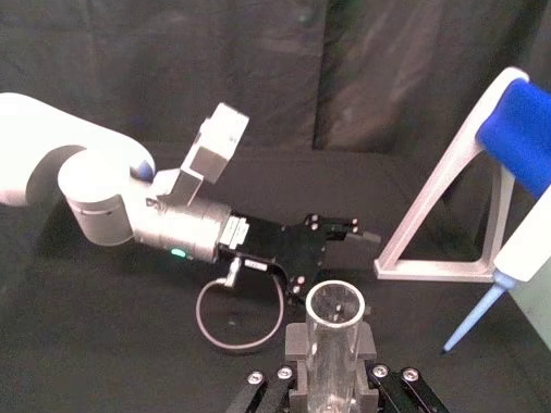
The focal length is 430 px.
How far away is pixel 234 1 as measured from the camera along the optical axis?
667 mm

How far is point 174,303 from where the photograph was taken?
0.479 metres

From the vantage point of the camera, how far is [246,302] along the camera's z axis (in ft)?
1.602

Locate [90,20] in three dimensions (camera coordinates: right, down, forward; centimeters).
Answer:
(-29.2, -29.6, 68.5)

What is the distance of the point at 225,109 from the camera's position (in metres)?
0.299

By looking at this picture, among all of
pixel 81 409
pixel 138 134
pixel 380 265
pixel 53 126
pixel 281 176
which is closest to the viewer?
pixel 81 409

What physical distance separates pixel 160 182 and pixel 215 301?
0.175 meters

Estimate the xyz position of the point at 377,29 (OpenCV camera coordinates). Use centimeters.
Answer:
(16.9, -29.3, 69.8)

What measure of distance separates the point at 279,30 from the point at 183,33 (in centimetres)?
15.5

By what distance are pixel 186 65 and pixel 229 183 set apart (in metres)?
0.213

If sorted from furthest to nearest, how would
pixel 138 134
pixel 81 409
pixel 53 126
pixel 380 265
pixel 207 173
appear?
pixel 138 134, pixel 380 265, pixel 53 126, pixel 81 409, pixel 207 173

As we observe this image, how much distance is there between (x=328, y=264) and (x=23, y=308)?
1.145 feet

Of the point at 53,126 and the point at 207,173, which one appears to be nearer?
the point at 207,173

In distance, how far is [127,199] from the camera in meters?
0.386

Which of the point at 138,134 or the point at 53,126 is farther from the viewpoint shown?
the point at 138,134

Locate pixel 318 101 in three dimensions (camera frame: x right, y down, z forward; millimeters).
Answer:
(78, -190, 771)

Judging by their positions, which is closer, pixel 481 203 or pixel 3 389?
pixel 3 389

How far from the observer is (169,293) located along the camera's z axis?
49.0 centimetres

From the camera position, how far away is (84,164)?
0.385m

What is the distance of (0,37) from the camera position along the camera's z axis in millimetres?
706

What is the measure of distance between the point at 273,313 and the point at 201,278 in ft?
0.321

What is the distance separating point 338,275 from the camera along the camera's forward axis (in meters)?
0.545

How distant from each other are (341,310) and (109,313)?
1.257 ft
